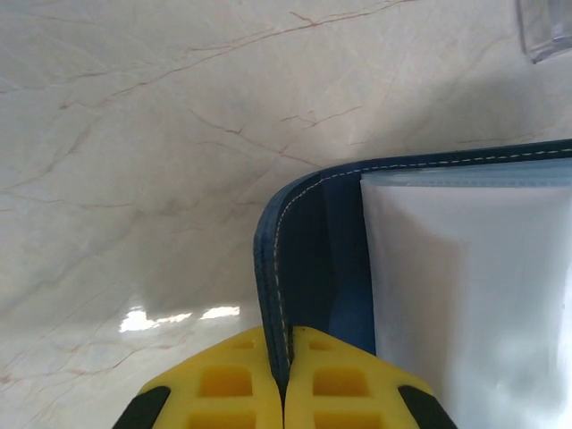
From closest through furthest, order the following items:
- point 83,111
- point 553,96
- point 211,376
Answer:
point 211,376, point 83,111, point 553,96

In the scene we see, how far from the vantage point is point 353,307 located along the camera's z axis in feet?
0.40

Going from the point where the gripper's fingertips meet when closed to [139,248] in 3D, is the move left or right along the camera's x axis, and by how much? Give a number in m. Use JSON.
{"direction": "left", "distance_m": 0.046}

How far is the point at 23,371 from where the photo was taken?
0.11 metres

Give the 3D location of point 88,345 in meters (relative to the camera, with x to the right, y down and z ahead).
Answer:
(-0.064, 0.043, 0.115)

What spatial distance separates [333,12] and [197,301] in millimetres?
102

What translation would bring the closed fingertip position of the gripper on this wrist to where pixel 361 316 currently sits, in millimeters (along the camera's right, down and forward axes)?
(27, 0, 30)

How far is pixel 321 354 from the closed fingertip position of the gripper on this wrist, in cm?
2.1

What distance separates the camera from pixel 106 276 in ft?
0.37

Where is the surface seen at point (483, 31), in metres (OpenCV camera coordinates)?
(0.067, -0.061, 0.116)

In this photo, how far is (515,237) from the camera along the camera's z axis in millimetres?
92

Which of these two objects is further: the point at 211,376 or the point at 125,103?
the point at 125,103

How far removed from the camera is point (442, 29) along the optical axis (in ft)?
0.37

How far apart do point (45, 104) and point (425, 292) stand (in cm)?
12.0

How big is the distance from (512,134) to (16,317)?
0.18 m

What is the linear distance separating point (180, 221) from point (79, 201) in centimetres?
3.0

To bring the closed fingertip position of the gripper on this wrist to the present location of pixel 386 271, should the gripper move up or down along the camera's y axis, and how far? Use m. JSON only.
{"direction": "up", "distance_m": 0.018}

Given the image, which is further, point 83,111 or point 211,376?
point 83,111

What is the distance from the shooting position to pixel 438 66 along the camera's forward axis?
116mm

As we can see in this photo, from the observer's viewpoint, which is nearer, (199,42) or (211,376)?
(211,376)

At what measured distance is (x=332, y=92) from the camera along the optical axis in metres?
0.11

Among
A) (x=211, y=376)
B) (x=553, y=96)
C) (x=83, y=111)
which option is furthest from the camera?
(x=553, y=96)

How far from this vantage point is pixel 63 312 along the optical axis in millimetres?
111

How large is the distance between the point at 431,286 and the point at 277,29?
0.285 feet

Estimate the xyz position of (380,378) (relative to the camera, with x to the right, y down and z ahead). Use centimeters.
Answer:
(1.8, 3.0, 6.4)

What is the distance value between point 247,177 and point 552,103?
4.48 inches

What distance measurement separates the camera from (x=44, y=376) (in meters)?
0.12
